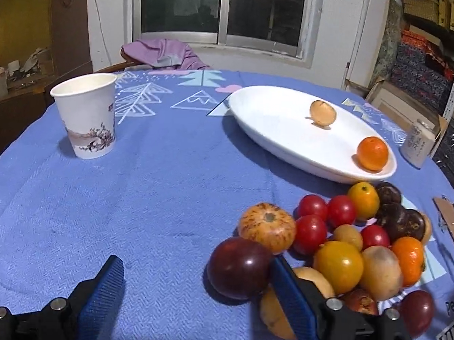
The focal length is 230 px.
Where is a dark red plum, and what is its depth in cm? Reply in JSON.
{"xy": [240, 267], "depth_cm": 11.4}
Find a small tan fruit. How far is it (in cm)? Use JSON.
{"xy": [321, 112], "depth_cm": 27.7}
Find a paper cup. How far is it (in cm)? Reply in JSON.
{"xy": [88, 120], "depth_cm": 19.5}
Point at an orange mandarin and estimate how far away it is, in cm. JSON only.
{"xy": [372, 153], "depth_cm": 21.0}
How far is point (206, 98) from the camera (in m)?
0.36
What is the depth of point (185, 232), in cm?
16.7
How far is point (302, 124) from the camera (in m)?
0.30
